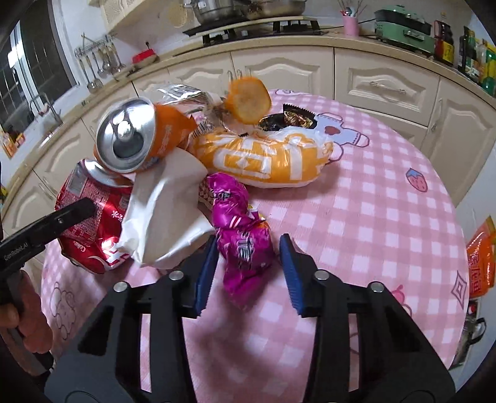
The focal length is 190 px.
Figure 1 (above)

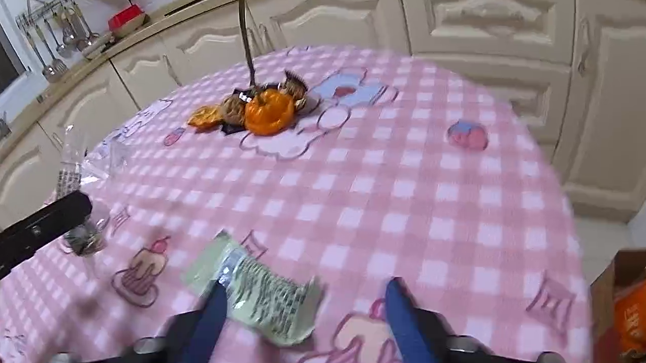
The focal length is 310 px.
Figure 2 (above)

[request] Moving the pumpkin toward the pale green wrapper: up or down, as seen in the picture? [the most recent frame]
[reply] down
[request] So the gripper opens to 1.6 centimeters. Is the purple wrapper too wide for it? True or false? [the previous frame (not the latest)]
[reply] true
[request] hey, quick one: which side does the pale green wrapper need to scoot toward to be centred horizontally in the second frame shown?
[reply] right
